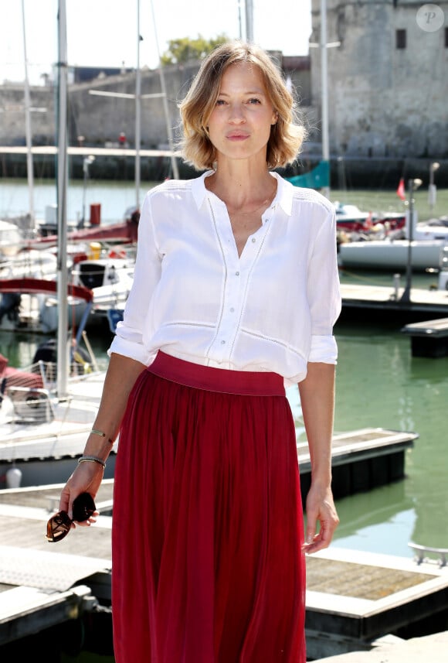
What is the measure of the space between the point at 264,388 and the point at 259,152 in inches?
15.9

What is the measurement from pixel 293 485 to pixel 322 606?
2565 mm

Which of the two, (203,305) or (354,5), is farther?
(354,5)

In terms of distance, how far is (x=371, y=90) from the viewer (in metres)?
50.7

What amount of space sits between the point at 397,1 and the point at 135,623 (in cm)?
5107

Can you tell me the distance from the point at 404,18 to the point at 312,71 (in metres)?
4.68

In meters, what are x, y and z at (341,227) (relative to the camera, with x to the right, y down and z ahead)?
(2.41, -2.15, 24.66)

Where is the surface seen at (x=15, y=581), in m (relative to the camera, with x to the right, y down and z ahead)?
(-0.81, 0.97, 4.68)

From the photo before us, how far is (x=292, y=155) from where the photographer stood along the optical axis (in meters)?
2.10

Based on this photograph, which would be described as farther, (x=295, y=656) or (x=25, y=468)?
(x=25, y=468)

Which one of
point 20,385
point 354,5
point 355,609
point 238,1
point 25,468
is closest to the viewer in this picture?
point 355,609

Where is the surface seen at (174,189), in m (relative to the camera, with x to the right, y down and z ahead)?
(-0.08, -0.24, 2.03)

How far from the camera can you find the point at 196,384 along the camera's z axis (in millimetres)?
1961

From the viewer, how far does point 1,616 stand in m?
4.38

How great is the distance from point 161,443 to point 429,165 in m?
46.4

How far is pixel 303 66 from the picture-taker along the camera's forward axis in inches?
2121

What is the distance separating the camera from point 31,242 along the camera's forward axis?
18.0 m

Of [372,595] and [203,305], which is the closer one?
[203,305]

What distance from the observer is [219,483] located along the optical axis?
1962 millimetres

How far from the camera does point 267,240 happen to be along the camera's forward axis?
1.97 metres

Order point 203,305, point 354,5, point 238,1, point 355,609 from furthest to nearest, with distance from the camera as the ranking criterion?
point 354,5 > point 238,1 > point 355,609 > point 203,305

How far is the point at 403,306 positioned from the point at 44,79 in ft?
41.2

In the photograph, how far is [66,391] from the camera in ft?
29.4
